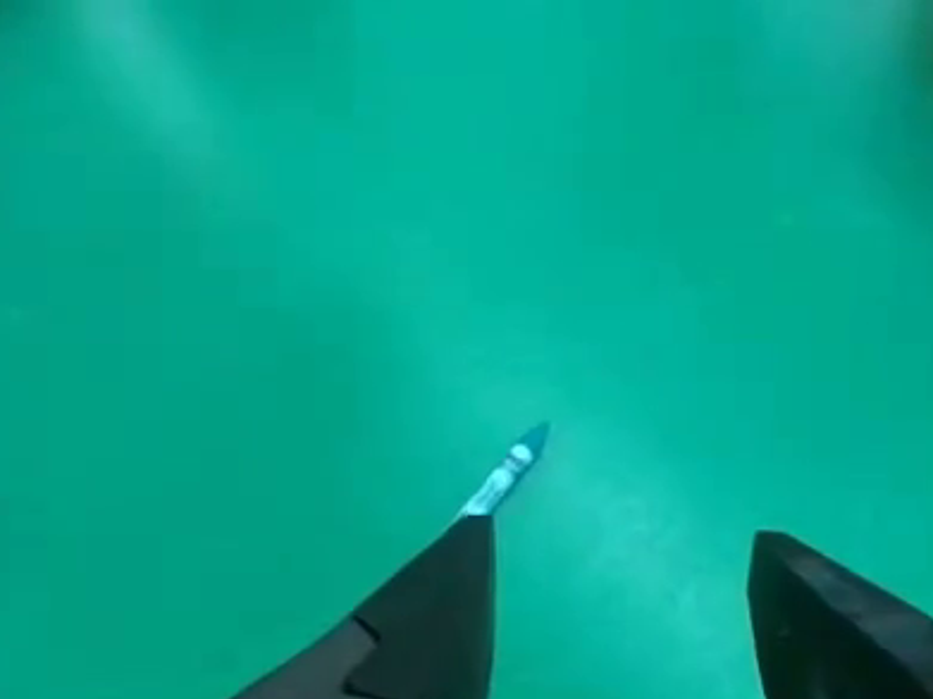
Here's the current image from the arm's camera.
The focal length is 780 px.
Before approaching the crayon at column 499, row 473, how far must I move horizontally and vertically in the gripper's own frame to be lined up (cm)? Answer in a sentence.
Go 2.9cm to the left and 5.7cm down.

